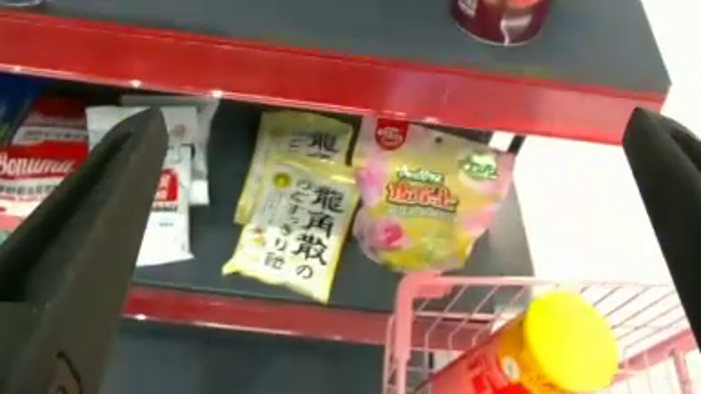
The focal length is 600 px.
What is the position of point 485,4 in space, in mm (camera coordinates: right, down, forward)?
(84, -119, 365)

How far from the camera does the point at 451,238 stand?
69.1cm

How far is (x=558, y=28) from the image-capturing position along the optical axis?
401 millimetres

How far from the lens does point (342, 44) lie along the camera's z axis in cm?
37.4

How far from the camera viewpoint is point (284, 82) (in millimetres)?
383

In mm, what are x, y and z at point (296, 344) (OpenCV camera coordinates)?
(-91, 252, 1061)

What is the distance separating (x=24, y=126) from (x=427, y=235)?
1.790ft

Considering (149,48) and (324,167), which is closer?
(149,48)

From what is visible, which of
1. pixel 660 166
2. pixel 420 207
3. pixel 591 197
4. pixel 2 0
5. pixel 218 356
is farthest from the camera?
pixel 591 197

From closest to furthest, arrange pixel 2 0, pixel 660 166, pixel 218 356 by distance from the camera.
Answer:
pixel 660 166, pixel 2 0, pixel 218 356

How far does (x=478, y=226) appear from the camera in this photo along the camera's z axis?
676mm

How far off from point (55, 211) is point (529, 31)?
34.8cm

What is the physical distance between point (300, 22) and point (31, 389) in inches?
13.37

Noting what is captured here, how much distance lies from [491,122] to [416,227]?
30.2 cm

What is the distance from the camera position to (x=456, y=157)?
634 mm

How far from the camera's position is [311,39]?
37.5cm

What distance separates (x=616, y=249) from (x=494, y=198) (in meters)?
0.986

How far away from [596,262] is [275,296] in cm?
101.1

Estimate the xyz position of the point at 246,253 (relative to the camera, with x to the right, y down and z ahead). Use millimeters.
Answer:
(-122, 66, 718)

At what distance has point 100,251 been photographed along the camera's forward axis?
93 mm

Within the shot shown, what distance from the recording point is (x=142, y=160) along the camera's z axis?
0.364 ft

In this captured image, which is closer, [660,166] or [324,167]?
[660,166]

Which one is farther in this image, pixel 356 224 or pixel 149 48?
pixel 356 224
